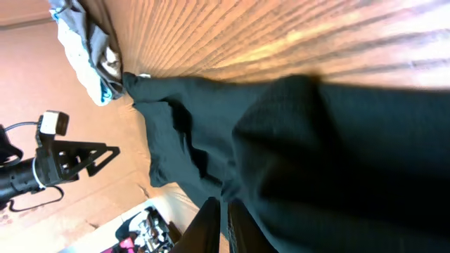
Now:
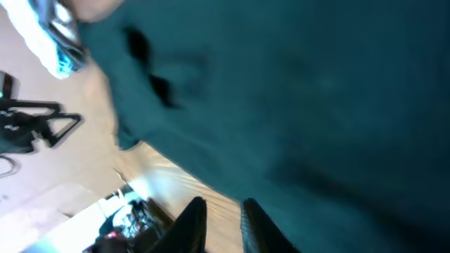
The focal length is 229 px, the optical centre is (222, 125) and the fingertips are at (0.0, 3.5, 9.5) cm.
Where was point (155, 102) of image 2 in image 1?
[194, 169]
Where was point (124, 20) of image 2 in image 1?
[170, 93]
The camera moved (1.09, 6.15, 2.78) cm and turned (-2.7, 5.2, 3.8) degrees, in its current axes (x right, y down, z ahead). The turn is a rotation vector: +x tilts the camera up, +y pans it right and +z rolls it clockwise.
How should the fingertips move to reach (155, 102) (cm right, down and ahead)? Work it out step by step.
Match in image 1: (194, 169)
Lens distortion: small
Corrected for the turn = (194, 169) rotated by (2.7, -5.2, -3.8) degrees = (176, 161)
Shift in y = 161 - 102 = 59 px
Pixels from centre = 161 - 125 = 36 px
Depth = (focal length × move down - pixels from centre × move ahead) / shift = (229 × 6.15 - 36 × 2.78) / 59 = (1408.35 - 100.08) / 59 = 1308.27 / 59 = 22.2 cm
Right of the camera = (x - centre x) × depth / focal length = (155 - 222) × 22.2 / 229 = -6.5 cm
Down from the camera = (y - centre y) × depth / focal length = (102 - 125) × 22.2 / 229 = -2.2 cm
From the fingertips = (right, down, depth) - fingertips = (-6.5, -2.2, 22.2) - (0.0, 3.5, 9.5) = (-6.5, -5.7, 12.7) cm
Between the fingers? no
